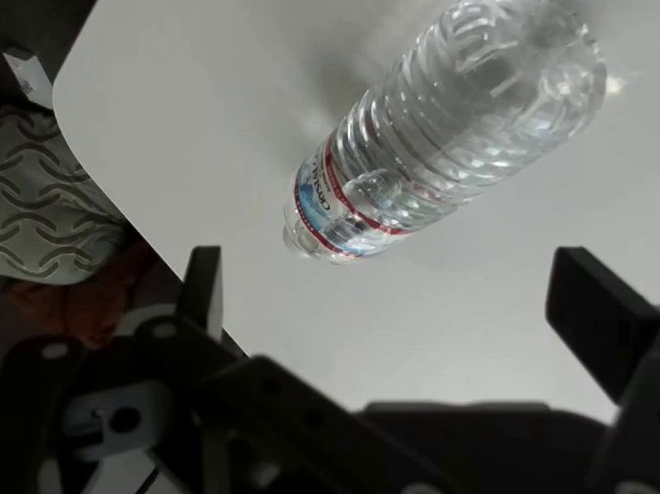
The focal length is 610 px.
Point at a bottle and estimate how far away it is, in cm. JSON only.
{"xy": [487, 96], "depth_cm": 20.9}
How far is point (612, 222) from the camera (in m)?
0.280
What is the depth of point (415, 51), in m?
0.227
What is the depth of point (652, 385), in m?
0.091
